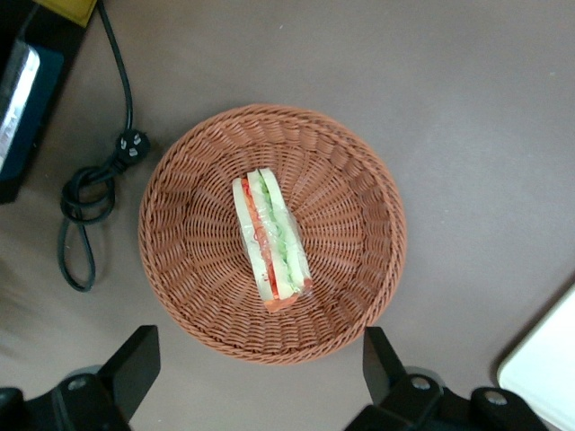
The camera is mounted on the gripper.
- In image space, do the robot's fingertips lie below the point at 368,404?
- No.
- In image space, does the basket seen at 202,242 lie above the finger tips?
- Yes.
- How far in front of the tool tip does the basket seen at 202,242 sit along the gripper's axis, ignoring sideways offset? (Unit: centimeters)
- Roughly 26.3cm ahead of the tips.
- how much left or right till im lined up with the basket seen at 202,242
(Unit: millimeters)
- Probably 93mm to the left.
